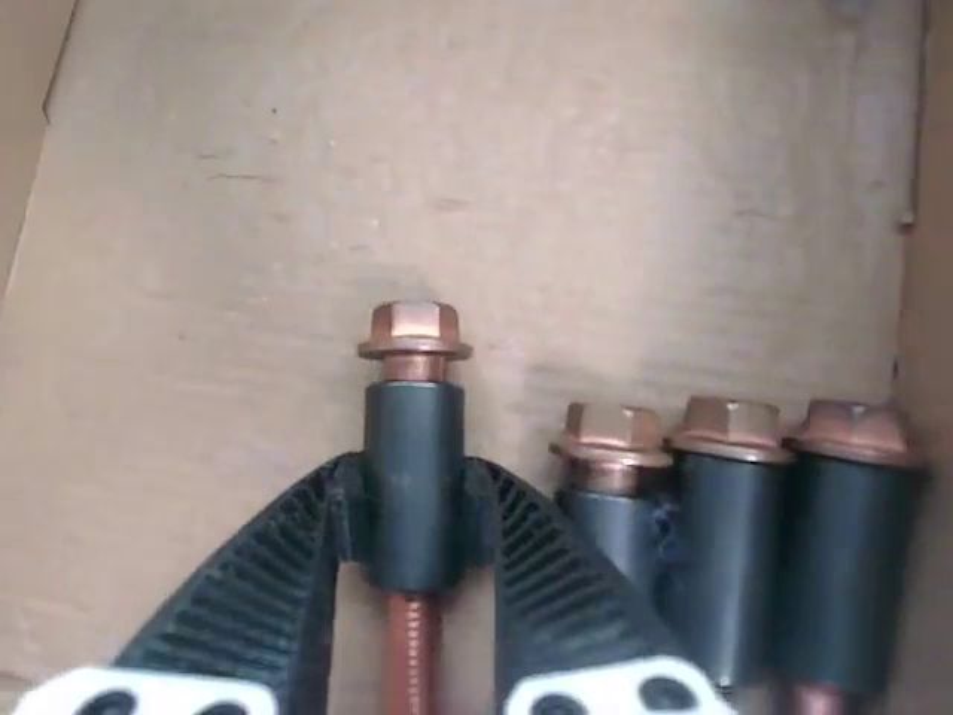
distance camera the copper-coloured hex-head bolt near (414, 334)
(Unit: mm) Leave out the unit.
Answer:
119
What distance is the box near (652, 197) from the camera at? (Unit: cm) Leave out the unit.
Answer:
14.2
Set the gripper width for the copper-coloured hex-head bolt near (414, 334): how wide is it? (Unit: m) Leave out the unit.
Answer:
0.017
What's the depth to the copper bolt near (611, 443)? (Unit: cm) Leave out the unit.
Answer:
11.7
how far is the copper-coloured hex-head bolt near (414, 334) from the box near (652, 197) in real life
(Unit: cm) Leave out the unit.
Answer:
6.1
